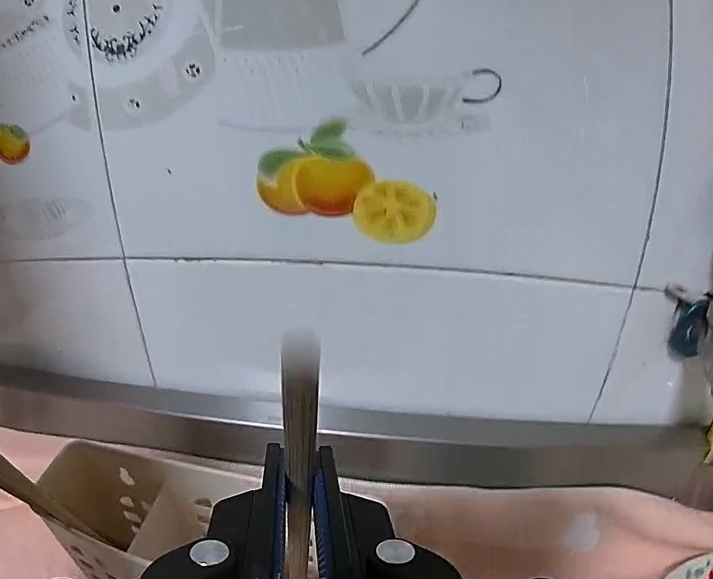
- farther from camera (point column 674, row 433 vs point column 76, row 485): point column 674, row 433
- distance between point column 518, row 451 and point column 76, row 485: 29.3 cm
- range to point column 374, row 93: 23.8 cm
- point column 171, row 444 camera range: 33.8 cm
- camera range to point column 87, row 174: 27.1 cm
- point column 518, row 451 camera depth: 30.9 cm
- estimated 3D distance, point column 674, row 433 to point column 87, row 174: 45.8 cm
